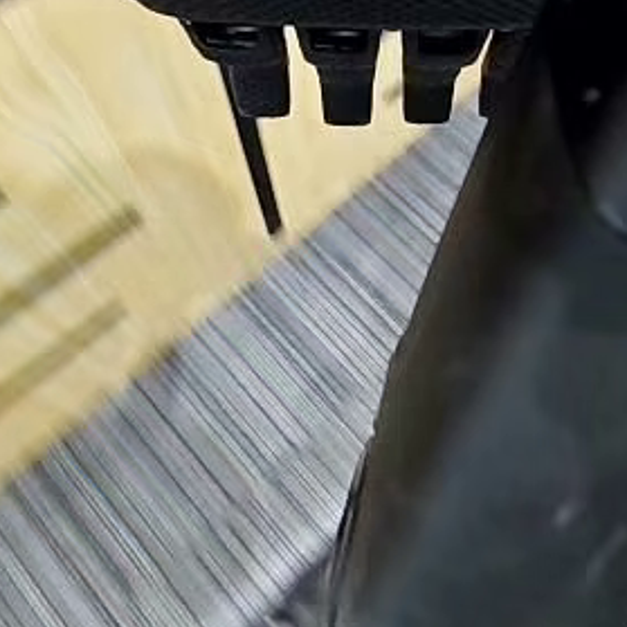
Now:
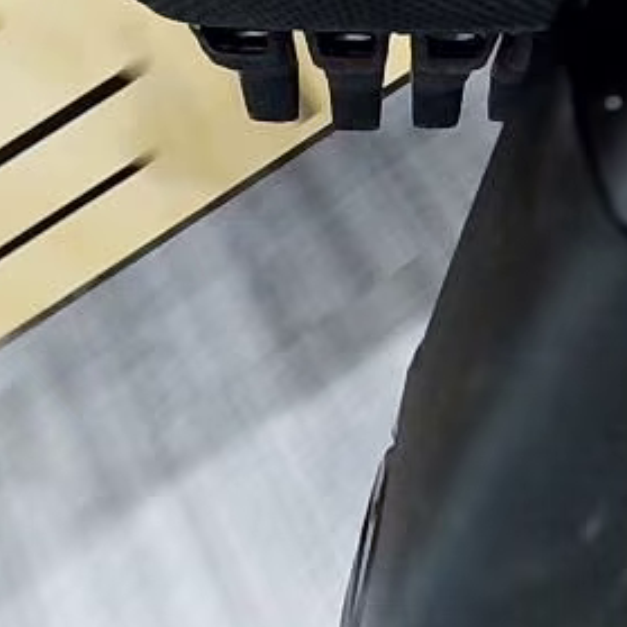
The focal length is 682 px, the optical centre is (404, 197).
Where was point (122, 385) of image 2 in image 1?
[66, 567]
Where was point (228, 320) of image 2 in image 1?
[191, 460]
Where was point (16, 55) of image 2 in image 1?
[56, 179]
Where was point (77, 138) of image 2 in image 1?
[82, 270]
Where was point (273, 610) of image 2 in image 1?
out of view
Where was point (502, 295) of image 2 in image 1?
on the gripper
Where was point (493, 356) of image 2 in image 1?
on the gripper
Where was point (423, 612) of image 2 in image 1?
on the gripper
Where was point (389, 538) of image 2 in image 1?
on the gripper
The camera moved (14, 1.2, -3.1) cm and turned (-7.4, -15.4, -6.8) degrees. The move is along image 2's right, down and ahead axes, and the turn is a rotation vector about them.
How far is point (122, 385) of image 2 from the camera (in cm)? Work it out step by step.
Match in image 1: (66, 567)
Lens distortion: small
With the camera's turn undone = (66, 567) rotated by (7.4, 15.4, 6.8) degrees = (253, 407)
Shift in x = 253 − 122 = 131 px
Pixels from centre = 253 − 404 = -151 px
Depth = (focal length × move right − pixels from centre × move ahead) / shift = (682 × 14 − (-151) × (-3.1)) / 131 = (9548 − 468.1) / 131 = 9079.9 / 131 = 69.3 cm
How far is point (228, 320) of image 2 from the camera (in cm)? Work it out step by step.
Match in image 1: (191, 460)
Lens distortion: small
With the camera's turn undone = (191, 460) rotated by (7.4, 15.4, 6.8) degrees = (363, 339)
Shift in x = 363 − 228 = 135 px
Pixels from centre = 363 − 404 = -41 px
Depth = (focal length × move right − pixels from centre × move ahead) / shift = (682 × 14 − (-41) × (-3.1)) / 135 = (9548 − 127.1) / 135 = 9420.9 / 135 = 69.8 cm
